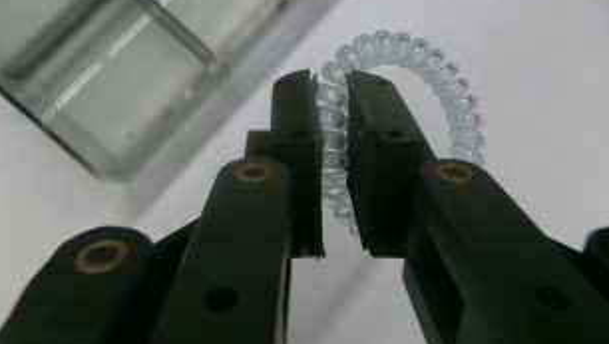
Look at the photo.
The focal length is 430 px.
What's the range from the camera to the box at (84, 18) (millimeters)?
I'd estimate 188 millimetres.
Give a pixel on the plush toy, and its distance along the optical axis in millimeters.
I can't tell, because I don't see any plush toy.
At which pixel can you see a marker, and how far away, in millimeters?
I can't tell, because I don't see any marker.
